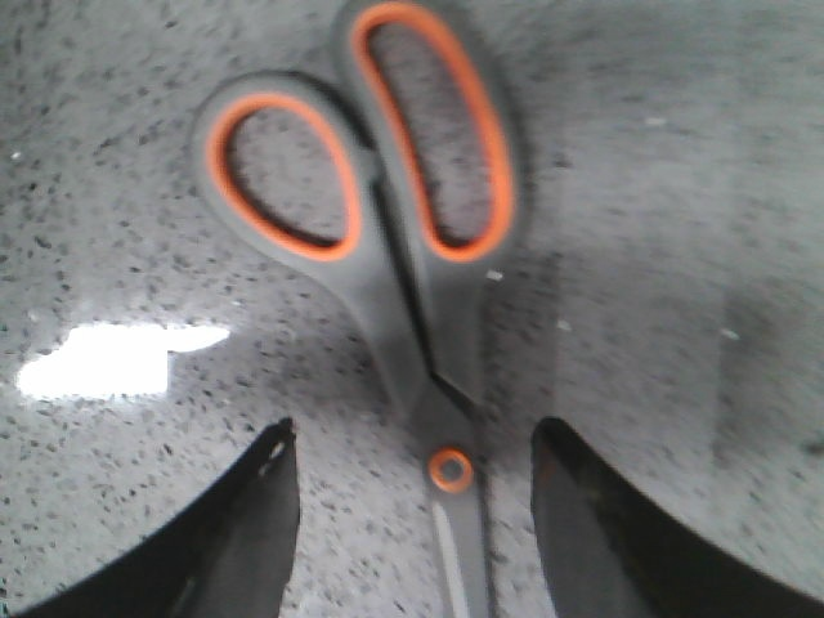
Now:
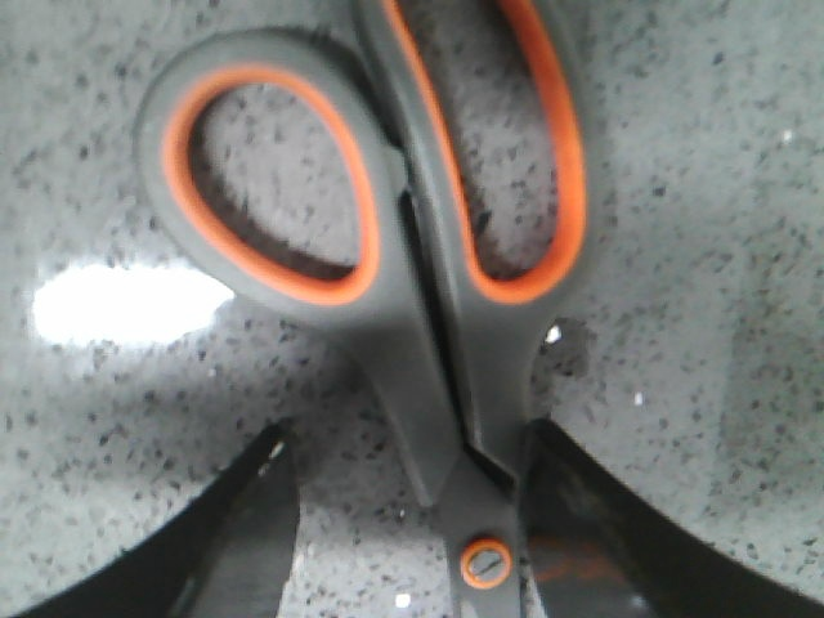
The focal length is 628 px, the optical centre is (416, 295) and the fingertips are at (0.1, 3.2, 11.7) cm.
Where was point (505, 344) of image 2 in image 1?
[458, 292]
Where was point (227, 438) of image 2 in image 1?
[248, 356]
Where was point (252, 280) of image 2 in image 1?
[269, 242]
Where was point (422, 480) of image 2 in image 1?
[399, 396]
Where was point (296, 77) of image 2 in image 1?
[299, 103]
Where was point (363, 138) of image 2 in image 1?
[345, 142]
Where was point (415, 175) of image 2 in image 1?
[384, 170]
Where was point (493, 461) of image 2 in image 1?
[454, 386]
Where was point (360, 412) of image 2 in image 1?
[348, 335]
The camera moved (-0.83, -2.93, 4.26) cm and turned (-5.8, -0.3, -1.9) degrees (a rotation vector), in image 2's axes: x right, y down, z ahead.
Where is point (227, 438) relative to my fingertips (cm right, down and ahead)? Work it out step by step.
Match in image 1: (248, 356)
Lens distortion: small
With the camera's turn undone = (248, 356) rotated by (5.8, 0.3, 1.9) degrees = (251, 287)
Parallax in y = 287 - 438 = -151 px
Pixels from centre = 287 - 295 = -8 px
Depth = (focal length * move down - pixels from centre * move ahead) / parallax = (628 * (-2.93) - (-8) * 4.26) / (-151) = (-1840.04 - (-34.08)) / (-151) = -1805.96 / (-151) = 12.0 cm
Right of the camera = (x - centre x) * depth / focal length = (227 - 416) * 12.0 / 628 = -3.6 cm
Down from the camera = (y - centre y) * depth / focal length = (438 - 295) * 12.0 / 628 = 2.7 cm
From the fingertips = (right, down, depth) - fingertips = (-3.6, 2.7, 12.0) - (0.1, 3.2, 11.7) = (-3.7, -0.5, 0.3) cm
Is that point where the fingertips would close? maybe
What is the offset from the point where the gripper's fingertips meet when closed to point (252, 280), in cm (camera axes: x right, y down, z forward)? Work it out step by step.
Match in image 1: (269, 242)
Lens distortion: small
With the camera's turn undone = (269, 242) rotated by (5.8, 0.3, 1.9) degrees = (273, 172)
Parallax in y = 172 - 280 = -108 px
Pixels from centre = 172 - 295 = -123 px
Depth = (focal length * move down - pixels from centre * move ahead) / parallax = (628 * (-2.93) - (-123) * 4.26) / (-108) = (-1840.04 - (-523.98)) / (-108) = -1316.06 / (-108) = 12.2 cm
Right of the camera = (x - centre x) * depth / focal length = (252 - 416) * 12.2 / 628 = -3.2 cm
Down from the camera = (y - centre y) * depth / focal length = (280 - 295) * 12.2 / 628 = -0.3 cm
From the fingertips = (right, down, depth) - fingertips = (-3.2, -0.3, 12.2) - (0.1, 3.2, 11.7) = (-3.3, -3.5, 0.5) cm
Is that point where the fingertips would close? no
